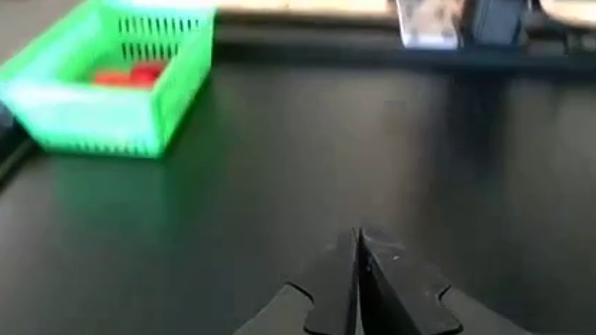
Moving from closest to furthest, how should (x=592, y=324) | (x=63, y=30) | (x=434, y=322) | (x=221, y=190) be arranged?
1. (x=434, y=322)
2. (x=592, y=324)
3. (x=221, y=190)
4. (x=63, y=30)

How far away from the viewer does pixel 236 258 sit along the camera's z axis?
256mm

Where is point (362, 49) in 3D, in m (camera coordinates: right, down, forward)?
(0.059, -0.107, 0.420)

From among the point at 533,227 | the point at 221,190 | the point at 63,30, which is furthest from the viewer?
the point at 63,30

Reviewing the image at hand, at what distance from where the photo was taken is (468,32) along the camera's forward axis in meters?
0.42

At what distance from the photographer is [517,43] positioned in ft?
1.35

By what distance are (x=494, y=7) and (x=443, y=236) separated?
235mm

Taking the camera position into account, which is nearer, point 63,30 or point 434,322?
point 434,322

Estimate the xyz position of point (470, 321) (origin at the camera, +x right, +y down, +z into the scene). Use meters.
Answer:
(0.023, 0.021, 0.062)

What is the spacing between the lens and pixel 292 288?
0.07m

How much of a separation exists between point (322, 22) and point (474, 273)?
30.6 centimetres

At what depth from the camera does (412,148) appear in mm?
325

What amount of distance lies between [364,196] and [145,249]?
132 millimetres

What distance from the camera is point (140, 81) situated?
38.0 centimetres

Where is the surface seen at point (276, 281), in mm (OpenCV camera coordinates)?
(-11, 59, 244)

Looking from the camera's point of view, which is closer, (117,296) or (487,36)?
(117,296)

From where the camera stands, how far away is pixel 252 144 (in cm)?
33.3

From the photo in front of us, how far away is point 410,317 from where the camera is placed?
65mm

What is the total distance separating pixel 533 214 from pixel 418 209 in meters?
0.07

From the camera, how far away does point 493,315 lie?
64 mm

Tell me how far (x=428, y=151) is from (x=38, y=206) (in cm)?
25.5

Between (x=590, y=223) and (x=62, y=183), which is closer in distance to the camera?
(x=590, y=223)

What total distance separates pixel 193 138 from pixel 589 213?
0.871 feet
